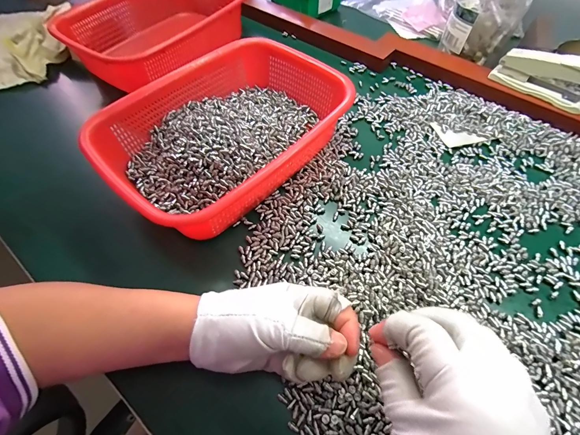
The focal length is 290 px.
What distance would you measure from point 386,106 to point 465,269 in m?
0.259

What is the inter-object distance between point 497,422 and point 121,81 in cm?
69.4

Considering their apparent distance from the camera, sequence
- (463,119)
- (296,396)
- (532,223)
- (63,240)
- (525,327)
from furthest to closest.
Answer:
1. (63,240)
2. (463,119)
3. (532,223)
4. (525,327)
5. (296,396)

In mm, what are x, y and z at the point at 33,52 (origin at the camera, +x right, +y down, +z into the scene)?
(-451, -291, 506)

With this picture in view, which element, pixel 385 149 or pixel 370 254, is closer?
pixel 370 254

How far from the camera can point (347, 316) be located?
0.214m

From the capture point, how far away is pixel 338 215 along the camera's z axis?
33.6 centimetres

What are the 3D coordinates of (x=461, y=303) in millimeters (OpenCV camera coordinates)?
(165, 82, 277)

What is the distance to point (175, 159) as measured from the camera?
0.330 metres

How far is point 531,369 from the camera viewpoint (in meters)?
0.247

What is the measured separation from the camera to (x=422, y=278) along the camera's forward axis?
0.284 m

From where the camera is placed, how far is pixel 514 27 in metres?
0.441

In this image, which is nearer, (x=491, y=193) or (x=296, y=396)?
(x=296, y=396)

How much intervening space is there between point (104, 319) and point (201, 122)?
0.767 feet

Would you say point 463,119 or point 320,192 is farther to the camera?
point 463,119

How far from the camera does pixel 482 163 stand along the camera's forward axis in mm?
372

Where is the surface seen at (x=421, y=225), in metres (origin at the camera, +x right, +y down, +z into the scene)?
(0.146, 0.009, 0.318)

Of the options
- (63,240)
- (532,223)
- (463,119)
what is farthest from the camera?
(63,240)

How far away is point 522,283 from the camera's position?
0.944 ft

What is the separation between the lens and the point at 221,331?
0.635 ft

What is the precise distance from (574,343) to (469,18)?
44.2 centimetres

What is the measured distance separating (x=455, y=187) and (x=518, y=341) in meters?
0.175

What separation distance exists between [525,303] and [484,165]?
6.97 inches
